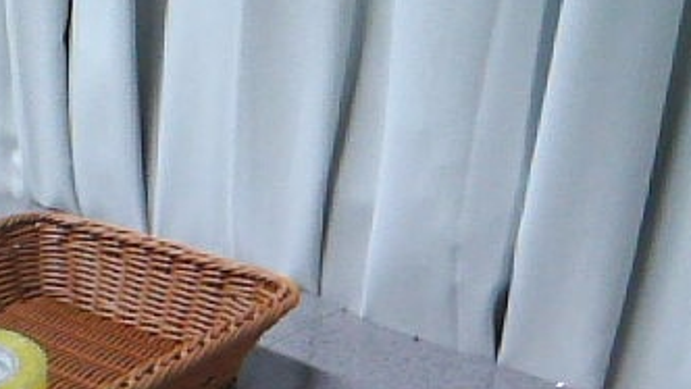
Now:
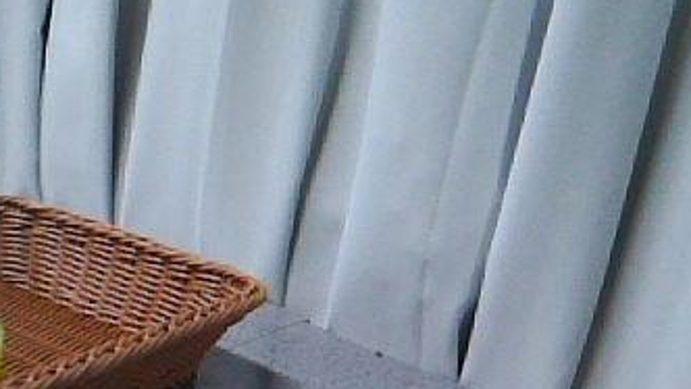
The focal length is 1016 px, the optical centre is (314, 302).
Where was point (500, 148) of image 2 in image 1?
[522, 130]
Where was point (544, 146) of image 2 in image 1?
[565, 126]
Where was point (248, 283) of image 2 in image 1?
[280, 286]
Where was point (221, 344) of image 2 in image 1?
[260, 343]
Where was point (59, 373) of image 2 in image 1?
out of view
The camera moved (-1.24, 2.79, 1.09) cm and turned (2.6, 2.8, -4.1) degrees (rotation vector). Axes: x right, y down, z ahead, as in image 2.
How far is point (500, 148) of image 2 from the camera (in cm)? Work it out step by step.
In image 1: (522, 130)
Lens distortion: small
With the camera's turn undone = (522, 130) rotated by (-2.6, -2.8, 4.1) degrees = (480, 192)
Disparity in y = 192 - 148 = 44 px
Pixels from centre = 192 - 302 = -110 px
Depth = (focal length · move down - pixels from centre · move ahead) / disparity = (1016 · 2.79 - (-110) · 1.09) / 44 = (2834.64 - (-119.9)) / 44 = 2954.54 / 44 = 67.1 cm
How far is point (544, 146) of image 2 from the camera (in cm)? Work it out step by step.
In image 1: (565, 126)
Lens distortion: small
With the camera's turn undone = (565, 126) rotated by (-2.6, -2.8, 4.1) degrees = (522, 191)
Disparity in y = 191 - 146 = 45 px
Pixels from centre = 191 - 302 = -111 px
Depth = (focal length · move down - pixels from centre · move ahead) / disparity = (1016 · 2.79 - (-111) · 1.09) / 45 = (2834.64 - (-120.99)) / 45 = 2955.63 / 45 = 65.7 cm
